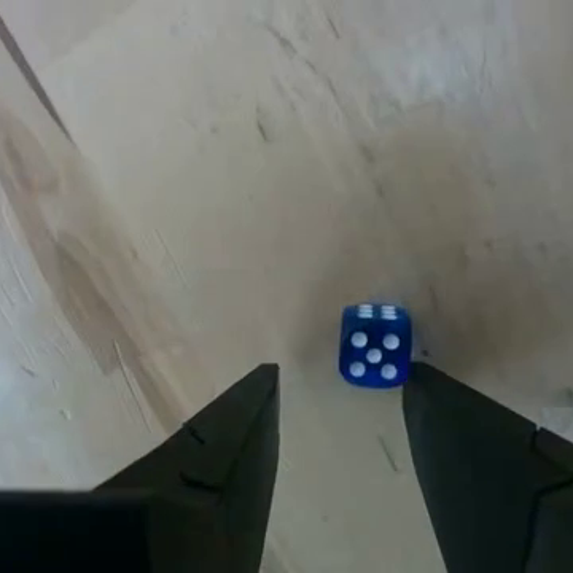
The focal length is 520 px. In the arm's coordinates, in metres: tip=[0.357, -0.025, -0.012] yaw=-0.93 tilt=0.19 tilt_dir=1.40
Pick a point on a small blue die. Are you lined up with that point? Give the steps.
Small blue die: pixel (376, 339)
Going straight down, the gripper lands at: (345, 381)
Error right in the picture: about 0.006 m
Error up in the picture: about 0.011 m
Picture right, in the arm's axes = (cos(yaw), sin(yaw)) = (cos(-0.93), sin(-0.93)) = (0.598, -0.802)
Picture up, in the arm's axes = (-sin(yaw), cos(yaw)) = (0.802, 0.598)
Move = error right * picture right + error up * picture up = 0.006 * (0.598, -0.802) + 0.011 * (0.802, 0.598) = (0.012, 0.002) m
New position = tip + move = (0.357, -0.025) + (0.012, 0.002) = (0.369, -0.023) m
Distance to move = sqrt(0.012^2 + 0.002^2) = 0.012 m
Lined up (within 0.02 m)? 0.012 < 0.02, so yes
